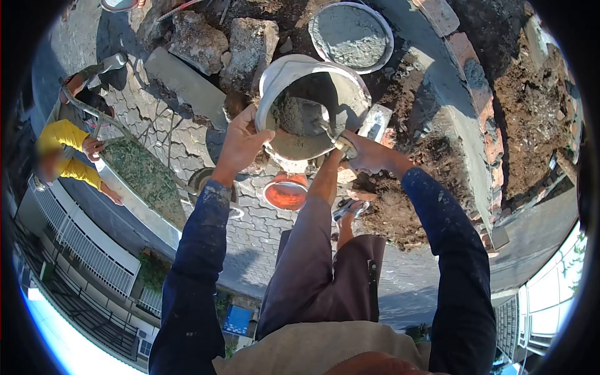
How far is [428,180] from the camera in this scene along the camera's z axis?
0.306 meters

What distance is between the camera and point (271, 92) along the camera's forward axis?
263mm

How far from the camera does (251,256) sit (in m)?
2.230

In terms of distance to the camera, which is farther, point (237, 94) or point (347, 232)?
point (347, 232)

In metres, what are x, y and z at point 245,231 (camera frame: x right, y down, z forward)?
(-0.517, 0.407, 1.732)

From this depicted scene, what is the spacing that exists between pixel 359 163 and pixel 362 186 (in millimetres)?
678

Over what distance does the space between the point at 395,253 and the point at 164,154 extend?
2.081m

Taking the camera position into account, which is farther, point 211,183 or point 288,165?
point 288,165

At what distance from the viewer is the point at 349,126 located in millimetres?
432

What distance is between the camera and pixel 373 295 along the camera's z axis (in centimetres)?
45.5

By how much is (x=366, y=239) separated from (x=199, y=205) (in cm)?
63.6

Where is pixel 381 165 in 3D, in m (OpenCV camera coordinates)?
(0.169, -0.048, 0.377)

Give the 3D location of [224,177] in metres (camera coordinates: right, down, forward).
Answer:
(-0.125, -0.018, 0.303)

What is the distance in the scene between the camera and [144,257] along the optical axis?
162.06 inches

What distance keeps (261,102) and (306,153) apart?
0.678ft

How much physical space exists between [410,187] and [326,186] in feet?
1.117

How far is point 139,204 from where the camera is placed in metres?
0.914

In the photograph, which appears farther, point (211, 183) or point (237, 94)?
point (237, 94)

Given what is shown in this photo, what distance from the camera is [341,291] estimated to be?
0.481 metres

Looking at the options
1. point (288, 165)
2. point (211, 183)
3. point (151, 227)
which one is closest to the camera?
point (211, 183)

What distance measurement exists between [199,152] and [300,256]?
98.9 centimetres

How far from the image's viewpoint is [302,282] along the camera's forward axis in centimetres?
45.1

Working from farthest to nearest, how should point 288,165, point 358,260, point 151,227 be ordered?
point 151,227 → point 288,165 → point 358,260
